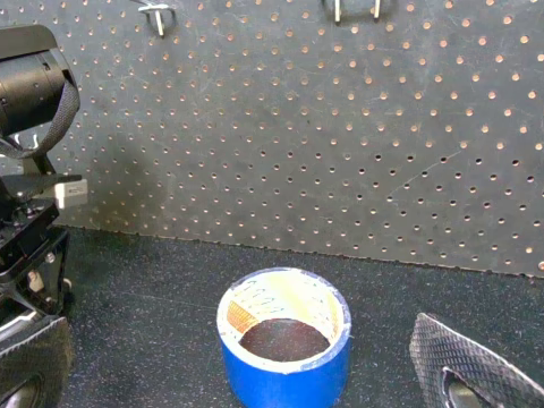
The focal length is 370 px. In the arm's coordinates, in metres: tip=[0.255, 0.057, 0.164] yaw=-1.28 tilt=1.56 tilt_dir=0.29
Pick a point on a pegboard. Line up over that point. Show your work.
Pegboard: at (391, 137)
Going straight down, the gripper lands: below the image
Gap right in the image ≈ 0.121 m
Gap up in the image ≈ 0.233 m
Image right, in the arm's axes = (cos(yaw), sin(yaw)) = (cos(-1.28), sin(-1.28)) = (0.287, -0.958)
Image up, in the arm's axes = (-sin(yaw), cos(yaw)) = (0.958, 0.287)
Move = gap right × image right + gap up × image up = 0.121 × (0.287, -0.958) + 0.233 × (0.958, 0.287) = (0.258, -0.049) m
Goal = tip + move = (0.255, 0.057) + (0.258, -0.049) = (0.513, 0.008) m
Distance to move = √(0.258² + (-0.049)²) = 0.263 m
Lined up before the move (within 0.02 m)? 0.263 ≥ 0.02, so no
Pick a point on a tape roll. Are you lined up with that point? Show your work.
Tape roll: at (280, 295)
Going straight down, the gripper lands: below the image
Gap right in the image ≈ 0.019 m
Gap up in the image ≈ 0.150 m
Image right, in the arm's axes = (cos(yaw), sin(yaw)) = (cos(-1.28), sin(-1.28)) = (0.287, -0.958)
Image up, in the arm's axes = (-sin(yaw), cos(yaw)) = (0.958, 0.287)
Move = gap right × image right + gap up × image up = 0.019 × (0.287, -0.958) + 0.150 × (0.958, 0.287) = (0.149, 0.025) m
Goal = tip + move = (0.255, 0.057) + (0.149, 0.025) = (0.404, 0.082) m
Distance to move = √(0.149² + 0.025²) = 0.151 m
Lined up (within 0.02 m)? 0.151 ≥ 0.02, so no
